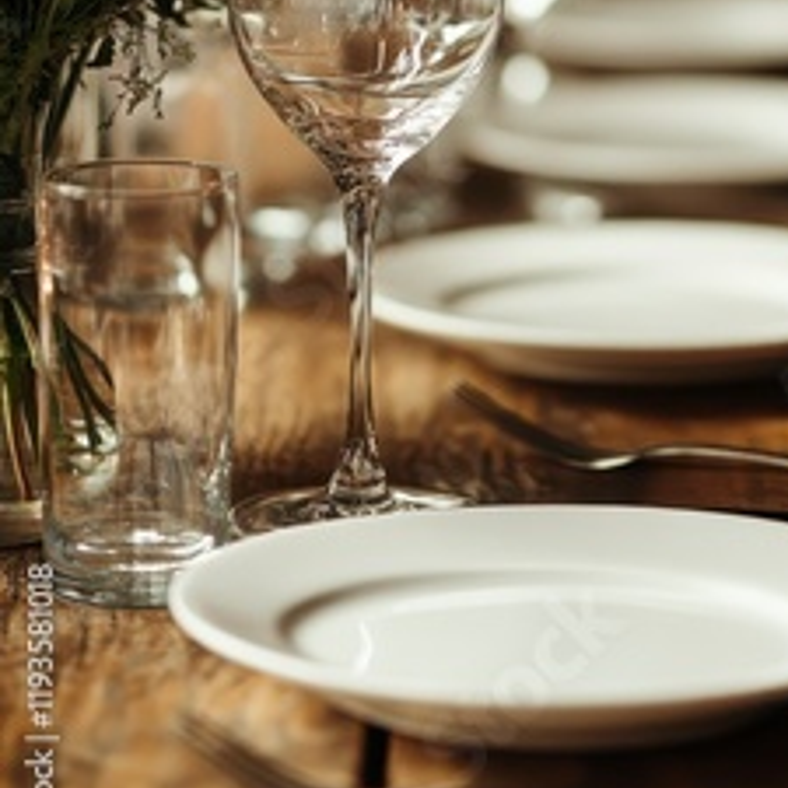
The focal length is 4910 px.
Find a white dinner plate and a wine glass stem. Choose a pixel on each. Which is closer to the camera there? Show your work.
White dinner plate: at (558, 618), depth ≈ 139.9 cm
Wine glass stem: at (358, 436), depth ≈ 155.1 cm
Compare the depths: 139.9 < 155.1
Closer to the camera: white dinner plate
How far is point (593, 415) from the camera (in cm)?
173.5
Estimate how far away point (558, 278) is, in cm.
192.9
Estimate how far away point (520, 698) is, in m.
1.290
